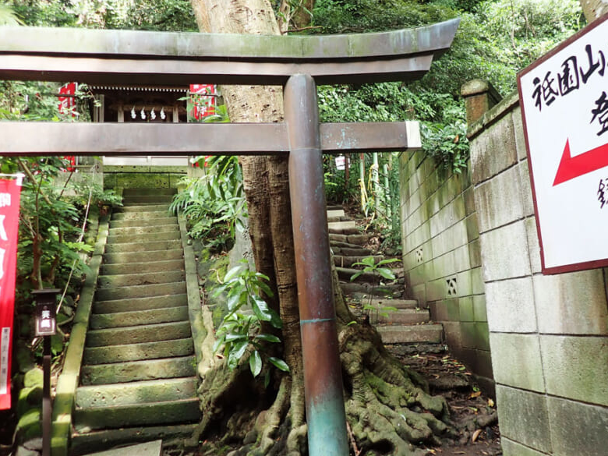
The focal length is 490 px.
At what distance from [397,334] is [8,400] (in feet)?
16.2

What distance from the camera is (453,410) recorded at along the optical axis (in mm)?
5455

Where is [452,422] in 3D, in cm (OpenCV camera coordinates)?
(158, 206, 517)

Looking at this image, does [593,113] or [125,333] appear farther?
[125,333]

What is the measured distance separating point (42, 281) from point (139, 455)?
12.5 feet

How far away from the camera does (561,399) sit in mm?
2869

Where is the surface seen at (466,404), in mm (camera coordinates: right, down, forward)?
(1878, 2033, 5611)

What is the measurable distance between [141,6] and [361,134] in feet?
33.9

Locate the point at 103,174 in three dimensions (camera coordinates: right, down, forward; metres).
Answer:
(-5.64, -1.51, 14.13)

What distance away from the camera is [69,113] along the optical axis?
10.1 meters

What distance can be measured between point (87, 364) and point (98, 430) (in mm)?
1292

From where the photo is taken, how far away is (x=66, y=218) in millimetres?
10569

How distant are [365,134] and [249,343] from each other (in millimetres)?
2603

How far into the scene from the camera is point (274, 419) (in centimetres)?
490

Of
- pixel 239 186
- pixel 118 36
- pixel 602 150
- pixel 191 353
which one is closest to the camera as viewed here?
pixel 602 150

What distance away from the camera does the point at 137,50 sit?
3.70m

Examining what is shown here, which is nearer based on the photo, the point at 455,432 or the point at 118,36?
the point at 118,36

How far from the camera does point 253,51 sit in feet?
12.4

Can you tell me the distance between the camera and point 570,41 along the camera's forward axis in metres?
2.52

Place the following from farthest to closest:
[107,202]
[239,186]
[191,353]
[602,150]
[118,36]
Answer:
[107,202] > [191,353] > [239,186] > [118,36] > [602,150]

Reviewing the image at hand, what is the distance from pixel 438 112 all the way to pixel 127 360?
8402 millimetres

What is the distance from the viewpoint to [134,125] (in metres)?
3.67

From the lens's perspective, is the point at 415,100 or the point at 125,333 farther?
the point at 415,100
